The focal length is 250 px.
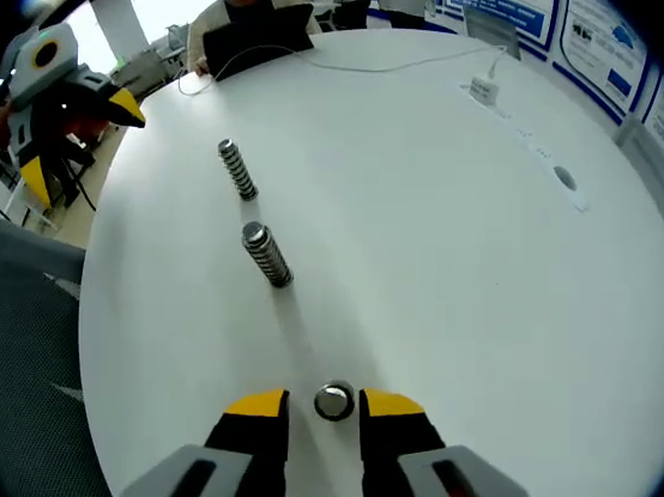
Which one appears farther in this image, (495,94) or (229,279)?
(495,94)

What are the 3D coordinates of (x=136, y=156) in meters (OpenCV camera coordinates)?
(-0.302, -0.154, 0.288)

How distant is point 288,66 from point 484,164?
378mm

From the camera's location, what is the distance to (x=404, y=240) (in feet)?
0.57

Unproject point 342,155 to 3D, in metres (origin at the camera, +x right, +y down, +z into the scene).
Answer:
(0.010, -0.087, 0.224)

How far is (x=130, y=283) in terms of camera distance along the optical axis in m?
0.17

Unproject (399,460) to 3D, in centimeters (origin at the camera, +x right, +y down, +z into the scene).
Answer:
(2.1, 6.1, 5.2)

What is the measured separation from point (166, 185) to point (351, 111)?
22.6 cm

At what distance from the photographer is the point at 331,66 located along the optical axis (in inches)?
13.91

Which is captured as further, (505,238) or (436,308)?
(505,238)

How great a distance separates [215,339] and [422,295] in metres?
0.14

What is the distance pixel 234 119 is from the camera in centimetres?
28.4

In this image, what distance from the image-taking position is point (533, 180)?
204 millimetres

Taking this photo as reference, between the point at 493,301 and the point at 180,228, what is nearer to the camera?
the point at 493,301

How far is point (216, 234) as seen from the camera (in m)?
0.19

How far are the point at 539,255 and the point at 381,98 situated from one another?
9.98 inches

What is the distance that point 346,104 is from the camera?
10.79 inches

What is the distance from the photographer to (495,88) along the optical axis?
25.1 cm

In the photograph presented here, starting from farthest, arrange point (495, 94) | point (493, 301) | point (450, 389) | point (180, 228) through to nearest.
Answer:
1. point (495, 94)
2. point (180, 228)
3. point (493, 301)
4. point (450, 389)

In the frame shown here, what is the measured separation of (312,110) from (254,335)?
0.836 ft

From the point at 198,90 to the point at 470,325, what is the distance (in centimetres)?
56.7

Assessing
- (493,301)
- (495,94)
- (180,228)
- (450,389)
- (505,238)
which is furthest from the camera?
(495,94)

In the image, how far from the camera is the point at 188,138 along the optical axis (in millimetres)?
279
